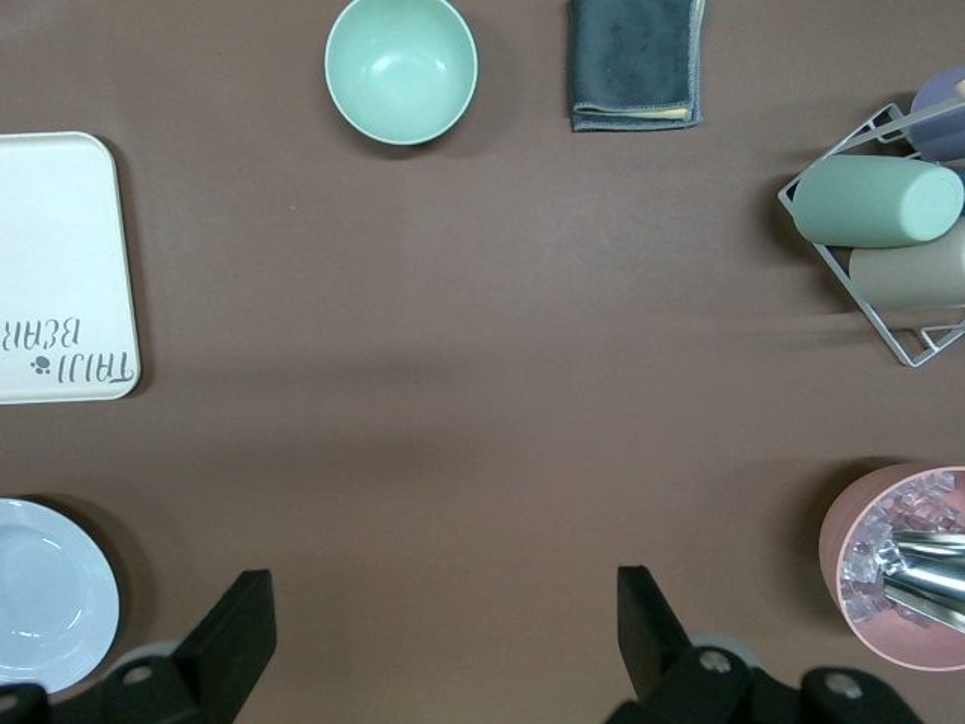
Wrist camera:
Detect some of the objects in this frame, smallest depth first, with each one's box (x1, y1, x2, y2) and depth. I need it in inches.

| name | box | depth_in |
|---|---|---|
| mint green cup | [793, 155, 965, 247] | 18.5 |
| folded blue-gray cloth | [570, 0, 706, 131] | 21.5 |
| mint green bowl | [324, 0, 478, 145] | 21.8 |
| silver metal scoop | [876, 531, 965, 632] | 22.3 |
| white wire rack | [778, 104, 965, 367] | 23.1 |
| white plate | [0, 133, 140, 404] | 23.7 |
| white plate | [0, 498, 119, 692] | 24.7 |

